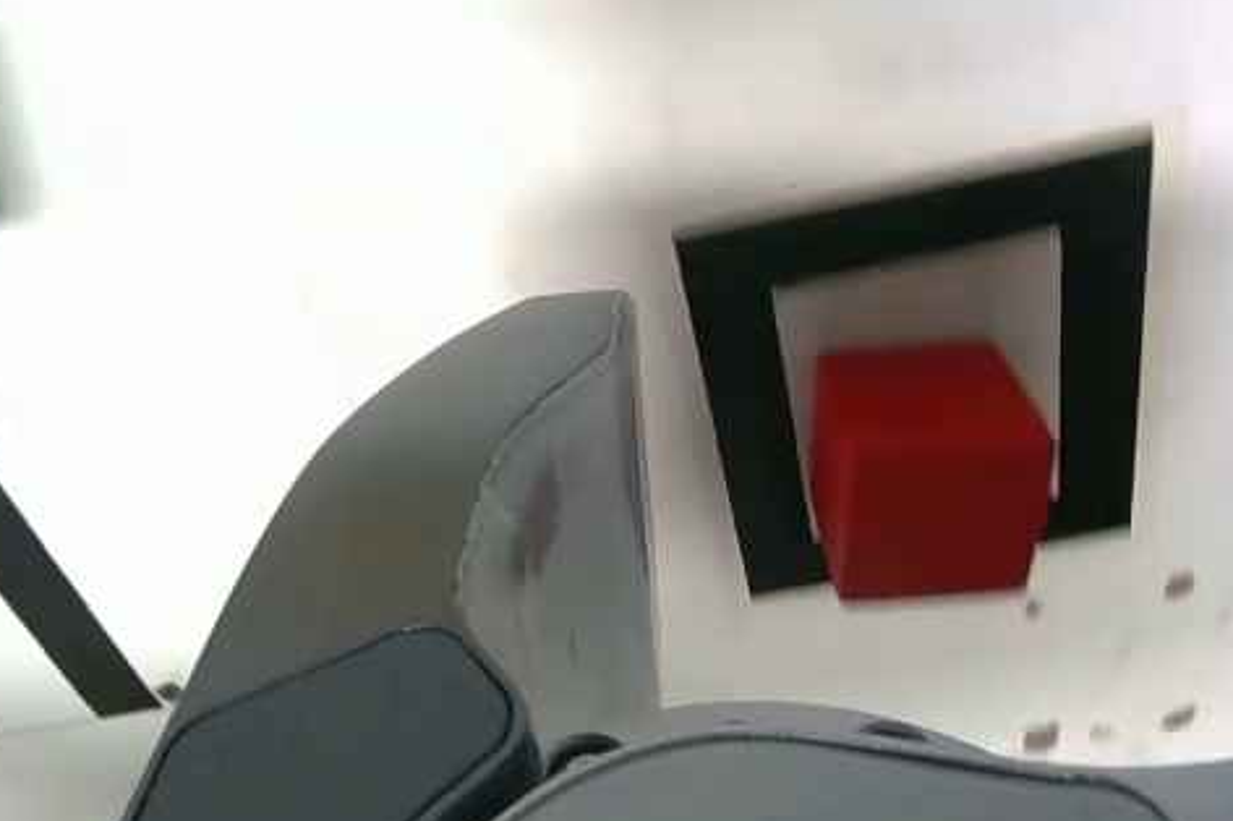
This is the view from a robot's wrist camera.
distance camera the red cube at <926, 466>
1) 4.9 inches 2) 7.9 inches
2
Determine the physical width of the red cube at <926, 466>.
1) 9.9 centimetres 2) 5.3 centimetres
2
